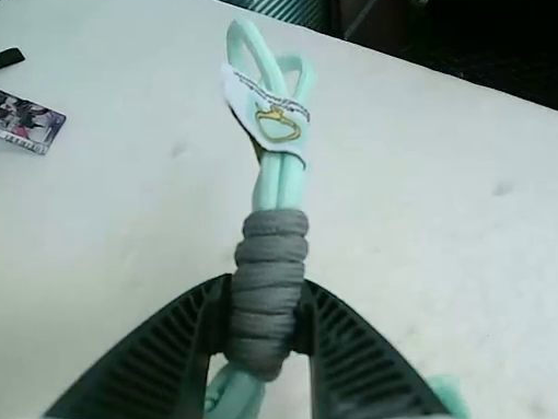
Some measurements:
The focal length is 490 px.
The spot at <554, 402> and the grey knot @ <268, 265>: which is further from the camera?
The spot at <554, 402>.

How far does the spot at <374, 109> lie from the point of view of this shot in cm? No need to be exact.
44 cm.

Quick one: depth of the small paper tag @ <266, 108> in cm? No need to be exact.
14 cm.

Please report the distance between the lens and the printed card @ <1, 125>. Report lengths in cm. No need to be exact.
44 cm.

how much further is the spot at <190, 10> than the spot at <473, 96> from the cam
Report lengths in cm. No need to be exact.
10 cm.

Depth of the spot at <71, 10> from the viewer in cm? No need to be exact.
56 cm.

